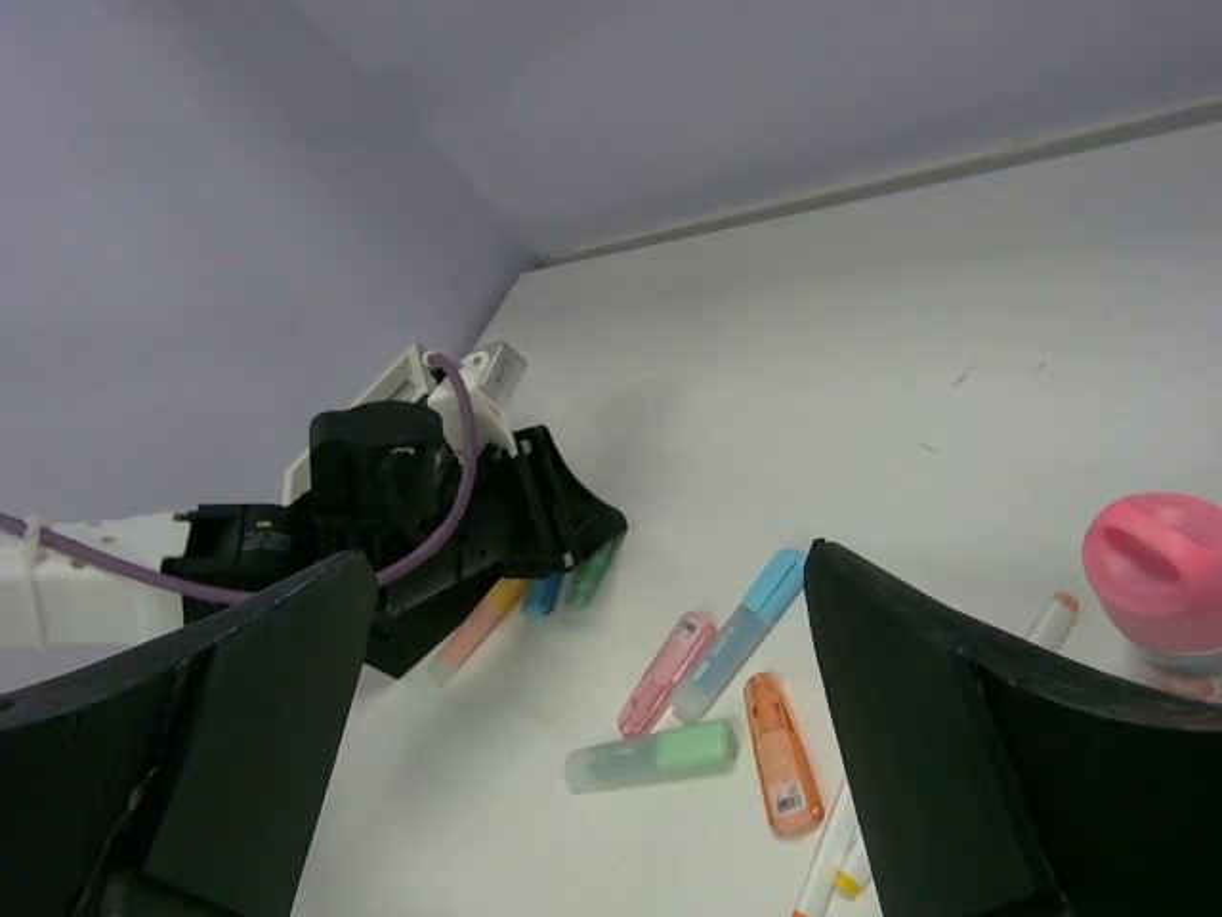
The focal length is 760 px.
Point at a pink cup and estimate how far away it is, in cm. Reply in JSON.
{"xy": [1156, 575], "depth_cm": 21.8}
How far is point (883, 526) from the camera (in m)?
0.43
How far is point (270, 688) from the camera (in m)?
0.10
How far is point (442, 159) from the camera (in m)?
0.93
